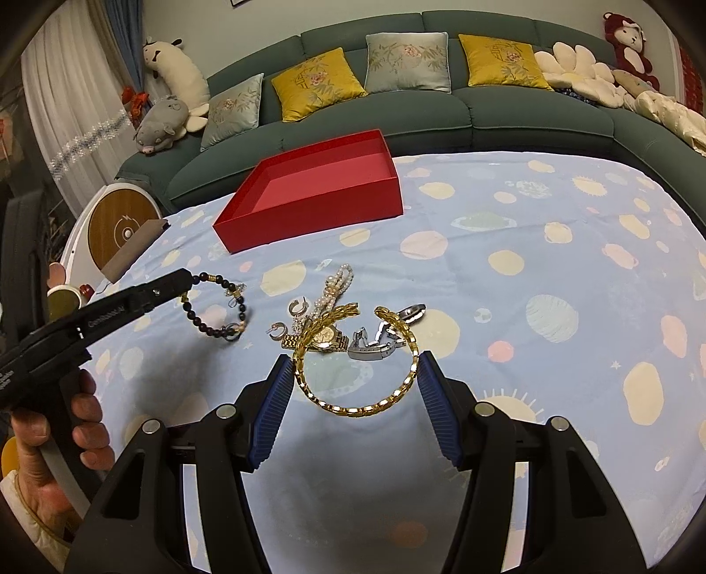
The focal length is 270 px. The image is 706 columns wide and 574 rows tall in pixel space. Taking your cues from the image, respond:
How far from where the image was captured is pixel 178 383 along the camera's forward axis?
8.43 inches

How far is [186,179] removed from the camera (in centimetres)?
104.8

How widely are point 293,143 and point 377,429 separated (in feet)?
3.327

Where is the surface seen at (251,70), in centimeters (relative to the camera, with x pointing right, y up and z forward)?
(-62.5, 131.9, 118.0)

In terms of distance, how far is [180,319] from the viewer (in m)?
0.279

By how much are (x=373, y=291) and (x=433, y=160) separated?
28.4 centimetres

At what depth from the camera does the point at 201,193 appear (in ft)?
3.484

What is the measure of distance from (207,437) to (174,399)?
0.200m

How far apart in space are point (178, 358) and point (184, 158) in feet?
4.702

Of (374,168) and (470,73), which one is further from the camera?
(470,73)

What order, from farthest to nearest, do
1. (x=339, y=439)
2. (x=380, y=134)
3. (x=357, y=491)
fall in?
(x=380, y=134) > (x=339, y=439) > (x=357, y=491)

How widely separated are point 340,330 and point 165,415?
0.624 ft

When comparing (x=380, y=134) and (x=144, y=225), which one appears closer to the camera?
(x=380, y=134)

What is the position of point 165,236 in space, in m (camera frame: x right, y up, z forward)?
(-0.418, 0.111, 0.492)

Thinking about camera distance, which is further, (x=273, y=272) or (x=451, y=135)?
(x=451, y=135)

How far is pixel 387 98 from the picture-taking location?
91.3 centimetres

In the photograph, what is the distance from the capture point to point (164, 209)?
115.2 cm

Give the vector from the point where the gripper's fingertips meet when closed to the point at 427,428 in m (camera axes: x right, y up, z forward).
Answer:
(0.045, -0.051, 0.018)

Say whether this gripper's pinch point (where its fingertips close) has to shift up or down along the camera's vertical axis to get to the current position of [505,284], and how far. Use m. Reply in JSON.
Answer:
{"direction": "up", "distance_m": 0.038}

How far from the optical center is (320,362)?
0.200 metres

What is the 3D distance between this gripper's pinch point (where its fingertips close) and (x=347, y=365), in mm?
68

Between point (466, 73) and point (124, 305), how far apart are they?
4.916 feet

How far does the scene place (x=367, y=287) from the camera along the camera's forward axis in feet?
0.793

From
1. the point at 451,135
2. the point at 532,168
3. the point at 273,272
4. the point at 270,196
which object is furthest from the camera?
the point at 451,135

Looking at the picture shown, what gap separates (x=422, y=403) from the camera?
0.159 metres

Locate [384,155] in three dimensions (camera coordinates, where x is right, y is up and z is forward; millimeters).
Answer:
(57, 237, 449)

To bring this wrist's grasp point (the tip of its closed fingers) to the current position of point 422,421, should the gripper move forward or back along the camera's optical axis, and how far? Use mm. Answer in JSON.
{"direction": "forward", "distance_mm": 22}
